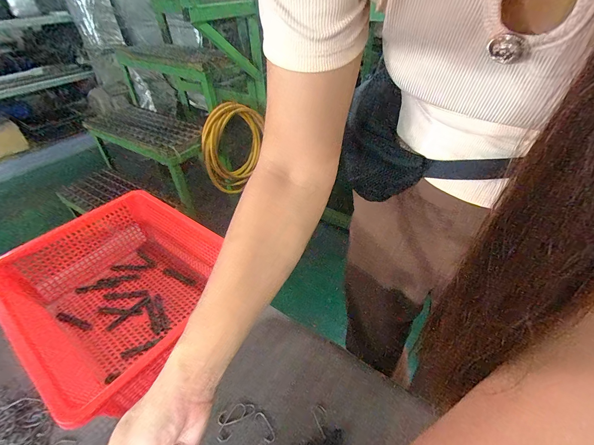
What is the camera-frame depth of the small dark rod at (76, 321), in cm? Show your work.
Opposite edges: (56, 314), (91, 328)
Physical span parallel to the image plane ≈ 5.6 cm
Span in pixels = √((91 − 56)² + (328 − 314)²) = 38 px
Focal length ≈ 290 px
Distance from the camera = focal length × physical span / span in pixels = 290 × 5.6 / 38 = 42.7 cm
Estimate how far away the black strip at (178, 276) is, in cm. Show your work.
Opposite edges: (164, 269), (195, 285)
Physical span parallel to the image plane ≈ 5.9 cm
Span in pixels = √((195 − 164)² + (285 − 269)²) = 35 px
Distance from the camera = focal length × physical span / span in pixels = 290 × 5.9 / 35 = 48.9 cm
